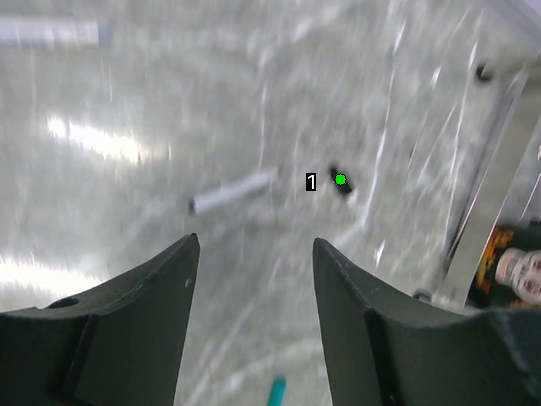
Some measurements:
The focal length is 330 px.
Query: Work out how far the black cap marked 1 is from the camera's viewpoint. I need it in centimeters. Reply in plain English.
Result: The picture puts the black cap marked 1 at a depth of 31.5 cm.
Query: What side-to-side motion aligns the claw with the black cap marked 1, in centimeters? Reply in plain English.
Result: Taken left-right from the claw, the black cap marked 1 is located 7.1 cm to the right.
